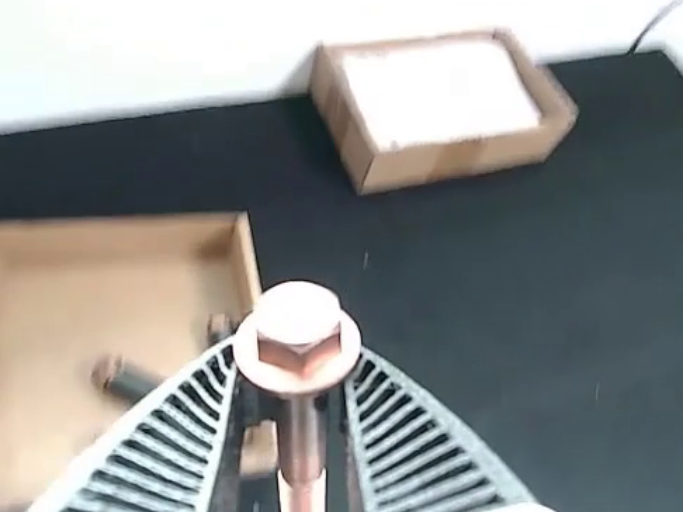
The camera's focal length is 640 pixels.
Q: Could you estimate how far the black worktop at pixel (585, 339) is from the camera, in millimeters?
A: Roughly 508mm.
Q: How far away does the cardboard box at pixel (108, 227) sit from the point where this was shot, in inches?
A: Roughly 16.7in.
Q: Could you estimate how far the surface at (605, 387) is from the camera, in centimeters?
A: Roughly 48.8cm.
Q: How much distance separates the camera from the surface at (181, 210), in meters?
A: Roughly 0.485m.
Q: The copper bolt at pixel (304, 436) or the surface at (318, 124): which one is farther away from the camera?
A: The surface at (318, 124).
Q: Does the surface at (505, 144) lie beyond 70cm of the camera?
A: No.
